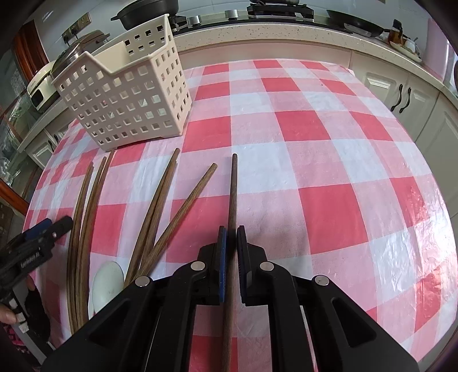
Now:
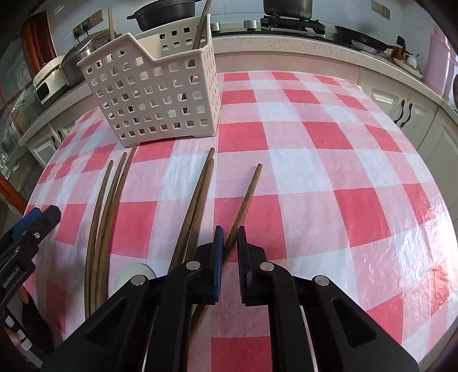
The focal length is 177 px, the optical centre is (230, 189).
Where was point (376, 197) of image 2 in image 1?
[354, 195]
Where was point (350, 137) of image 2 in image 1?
[329, 126]
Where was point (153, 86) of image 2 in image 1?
[115, 96]
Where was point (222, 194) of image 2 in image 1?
[179, 196]
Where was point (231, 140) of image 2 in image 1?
[197, 138]
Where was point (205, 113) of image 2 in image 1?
[167, 115]
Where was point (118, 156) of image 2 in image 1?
[99, 161]
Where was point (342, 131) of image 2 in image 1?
[320, 120]
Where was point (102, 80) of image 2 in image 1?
[74, 95]
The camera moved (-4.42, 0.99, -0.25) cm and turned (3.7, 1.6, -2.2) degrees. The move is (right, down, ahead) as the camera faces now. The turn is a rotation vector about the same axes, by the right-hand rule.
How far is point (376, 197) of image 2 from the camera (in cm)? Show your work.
Match in image 1: (354, 195)
Lens distortion: too large to triangulate
Depth ≈ 13.7 cm
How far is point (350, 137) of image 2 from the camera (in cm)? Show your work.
Match in image 1: (329, 126)
Lens distortion: too large to triangulate
Depth ≈ 19.2 cm
